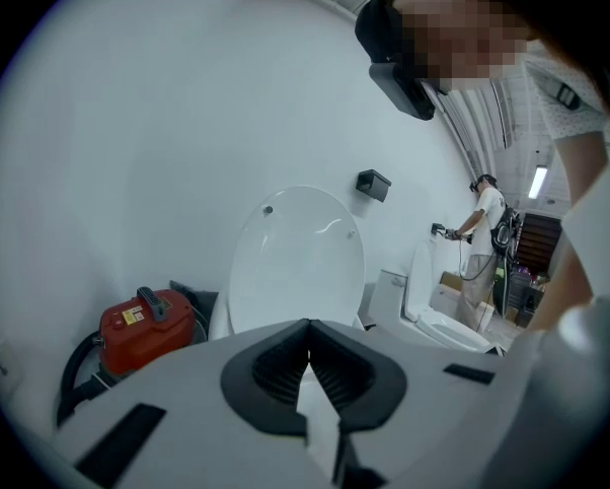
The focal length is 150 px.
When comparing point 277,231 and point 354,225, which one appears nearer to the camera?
point 277,231

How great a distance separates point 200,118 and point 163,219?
444mm

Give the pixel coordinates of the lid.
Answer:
(294, 262)

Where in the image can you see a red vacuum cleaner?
(141,329)

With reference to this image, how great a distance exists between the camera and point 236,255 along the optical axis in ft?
0.950

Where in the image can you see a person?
(482, 232)

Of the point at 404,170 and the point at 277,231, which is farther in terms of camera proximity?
the point at 404,170

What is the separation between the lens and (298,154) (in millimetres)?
654

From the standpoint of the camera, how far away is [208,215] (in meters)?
0.556

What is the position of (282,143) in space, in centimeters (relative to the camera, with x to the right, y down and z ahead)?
(-10.3, -45.4, 61.5)

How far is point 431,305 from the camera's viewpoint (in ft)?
4.093

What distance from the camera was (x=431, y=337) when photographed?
53.7cm

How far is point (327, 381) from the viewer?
8.1 centimetres

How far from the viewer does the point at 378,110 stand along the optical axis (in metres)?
0.786

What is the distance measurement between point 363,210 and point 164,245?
1005mm

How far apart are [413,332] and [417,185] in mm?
1113

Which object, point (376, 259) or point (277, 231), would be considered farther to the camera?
point (376, 259)

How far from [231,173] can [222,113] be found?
0.926 ft

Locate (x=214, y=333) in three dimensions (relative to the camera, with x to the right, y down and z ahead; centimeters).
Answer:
(-18.4, 18.0, 25.9)

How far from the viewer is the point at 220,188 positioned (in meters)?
0.556
